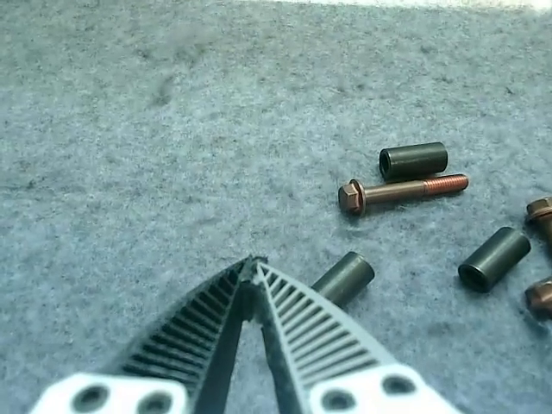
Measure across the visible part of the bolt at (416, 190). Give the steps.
True size ≈ 7.5 cm
Edge pixels: (338, 198), (466, 186)
Size in the image = √((466 - 338)² + (198 - 186)²) = 129 px
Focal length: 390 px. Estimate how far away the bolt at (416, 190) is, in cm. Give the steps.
Distance from the camera = focal length · true size / size in the image = 390 · 7.5 / 129 = 22.7 cm
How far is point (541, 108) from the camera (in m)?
0.257
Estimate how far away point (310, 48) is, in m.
0.282
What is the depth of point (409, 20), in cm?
29.7
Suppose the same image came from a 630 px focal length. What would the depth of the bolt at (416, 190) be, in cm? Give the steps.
Distance from the camera = focal length · true size / size in the image = 630 · 7.5 / 129 = 36.6 cm
